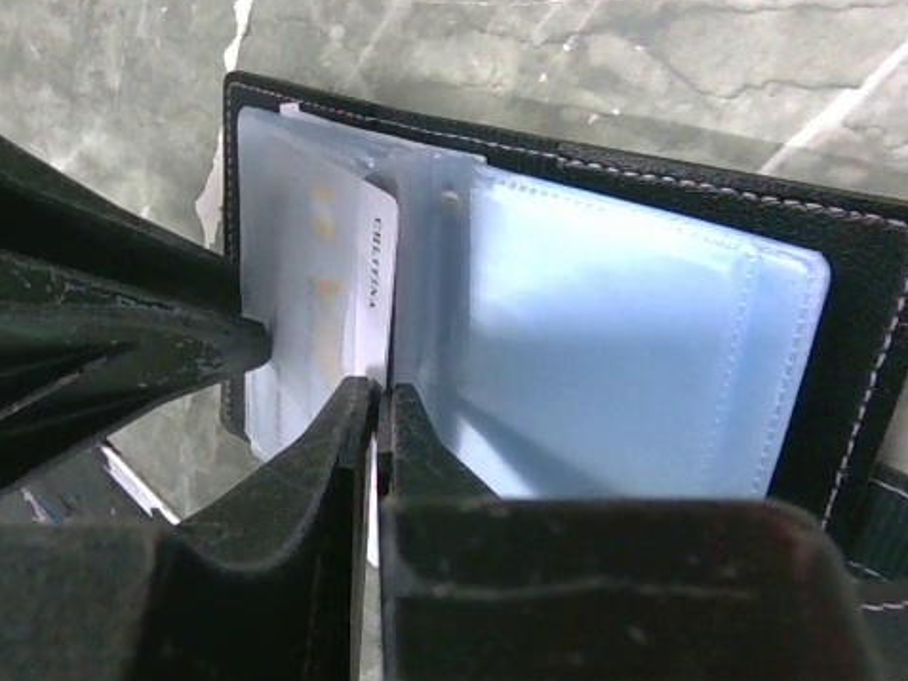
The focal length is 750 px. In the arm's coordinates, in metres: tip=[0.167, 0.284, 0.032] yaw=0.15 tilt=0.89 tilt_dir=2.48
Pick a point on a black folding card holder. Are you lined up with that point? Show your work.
Black folding card holder: pixel (876, 263)
Going straight down, the gripper lands at: (463, 359)
Error right in the picture ≈ 0.077 m
Error up in the picture ≈ 0.037 m
Picture right, in the arm's axes = (cos(yaw), sin(yaw)) = (cos(0.15), sin(0.15)) = (0.989, 0.149)
Picture up, in the arm's axes = (-sin(yaw), cos(yaw)) = (-0.149, 0.989)
Move = error right × picture right + error up × picture up = 0.077 × (0.989, 0.149) + 0.037 × (-0.149, 0.989) = (0.071, 0.048) m
New position = tip + move = (0.167, 0.284) + (0.071, 0.048) = (0.238, 0.332) m
Distance to move = √(0.071² + 0.048²) = 0.086 m
Lined up (within 0.02 m)? 0.086 ≥ 0.02, so no
